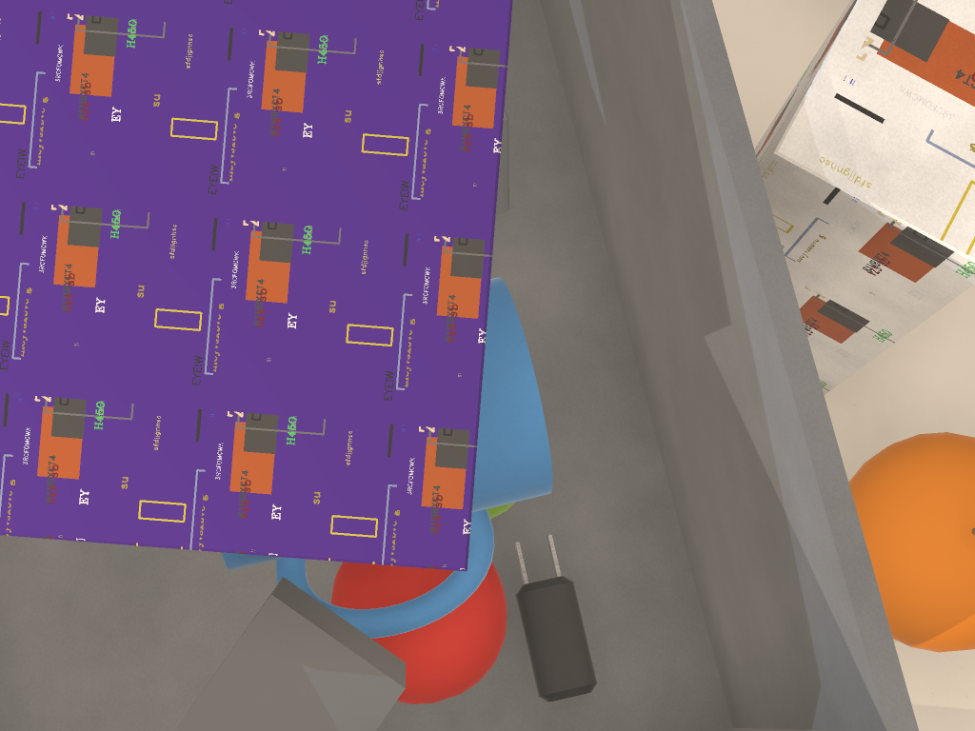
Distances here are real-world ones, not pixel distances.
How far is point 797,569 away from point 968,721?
0.205 meters

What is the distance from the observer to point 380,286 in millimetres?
497

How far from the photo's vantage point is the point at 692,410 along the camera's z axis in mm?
633

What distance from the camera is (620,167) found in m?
0.661

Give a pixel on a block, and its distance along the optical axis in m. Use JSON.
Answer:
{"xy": [299, 674], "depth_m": 0.550}

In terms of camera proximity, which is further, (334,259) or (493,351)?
(493,351)

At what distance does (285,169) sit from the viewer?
19.57 inches

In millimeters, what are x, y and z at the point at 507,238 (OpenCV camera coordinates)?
(8, -51, 726)

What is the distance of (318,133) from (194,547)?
4.64 inches

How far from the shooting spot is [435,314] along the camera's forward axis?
497 millimetres

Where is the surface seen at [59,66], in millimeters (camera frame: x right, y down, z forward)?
(-117, -82, 496)

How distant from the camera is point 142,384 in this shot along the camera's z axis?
495 mm

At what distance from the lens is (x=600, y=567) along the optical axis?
0.703 meters

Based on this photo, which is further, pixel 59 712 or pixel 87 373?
pixel 59 712

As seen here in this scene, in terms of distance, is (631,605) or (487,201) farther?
(631,605)

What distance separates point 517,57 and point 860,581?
32.4cm

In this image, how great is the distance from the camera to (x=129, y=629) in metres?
0.688

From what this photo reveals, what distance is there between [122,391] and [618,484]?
265 millimetres
